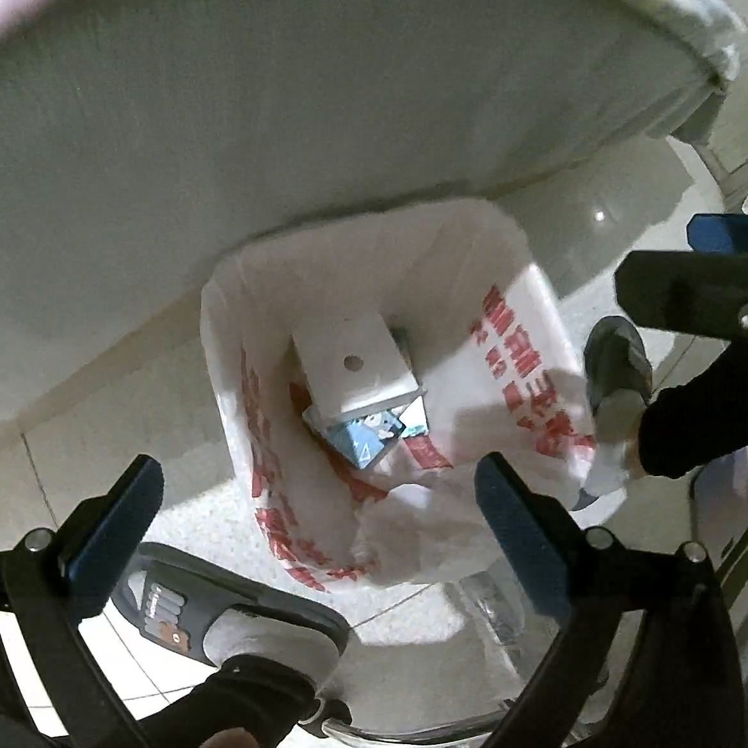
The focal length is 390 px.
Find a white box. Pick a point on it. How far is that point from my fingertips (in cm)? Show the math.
Where the fingertips would meet: pixel (317, 449), depth ≈ 13.1 cm
White box: pixel (356, 370), depth ≈ 38.7 cm
Ahead = object depth − fingertip depth = 38.7 − 13.1 = 25.6 cm
Right of the fingertips ≈ 3.8 cm
Down from the fingertips ≈ -1.1 cm
Total distance = √(ahead² + right² + down²) = √(25.6² + 3.8² + (-1.1)²) = 25.9 cm
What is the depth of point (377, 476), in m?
0.38
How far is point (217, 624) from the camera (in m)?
0.30
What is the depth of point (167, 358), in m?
0.44
